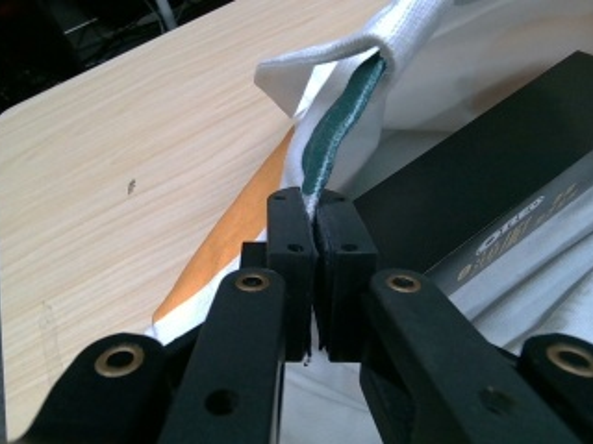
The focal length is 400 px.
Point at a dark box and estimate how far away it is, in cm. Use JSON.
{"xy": [471, 197], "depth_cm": 17.5}
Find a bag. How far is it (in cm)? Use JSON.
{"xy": [579, 283], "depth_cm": 17.4}
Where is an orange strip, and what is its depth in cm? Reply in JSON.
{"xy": [239, 226], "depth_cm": 23.4}
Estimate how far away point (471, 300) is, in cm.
20.1
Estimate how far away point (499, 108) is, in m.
0.201
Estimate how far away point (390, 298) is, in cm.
7.1
